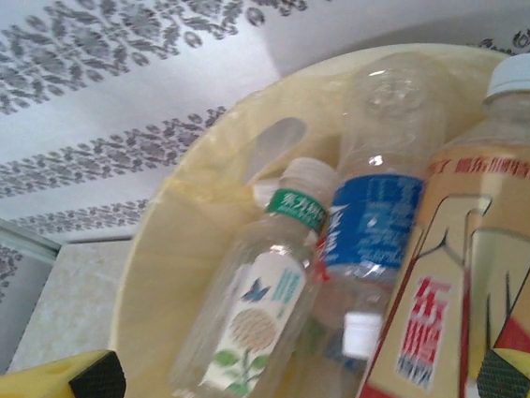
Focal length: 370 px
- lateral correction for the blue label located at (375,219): right
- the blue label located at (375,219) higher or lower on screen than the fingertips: higher
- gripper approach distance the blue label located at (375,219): 9.3 cm
